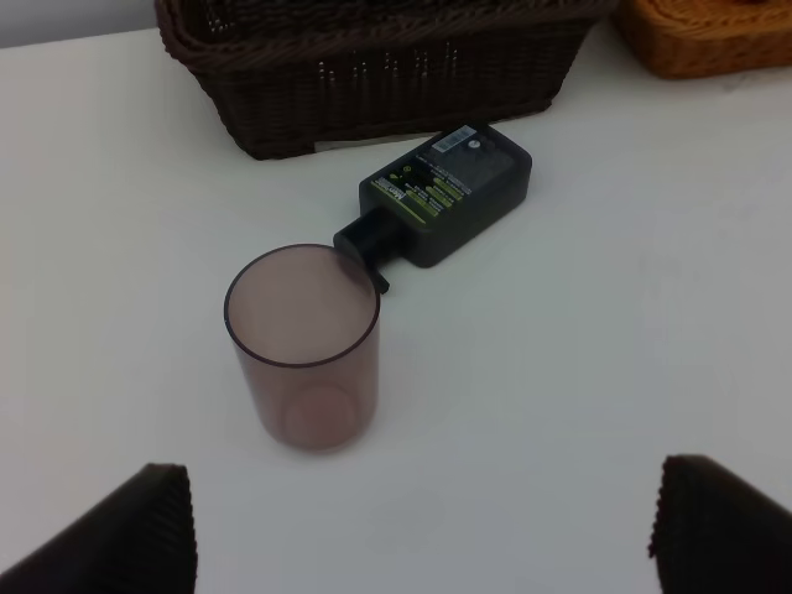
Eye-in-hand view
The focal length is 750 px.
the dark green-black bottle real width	6.8 cm
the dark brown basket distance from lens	49.6 cm
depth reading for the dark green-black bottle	45.7 cm
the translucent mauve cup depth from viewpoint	39.2 cm
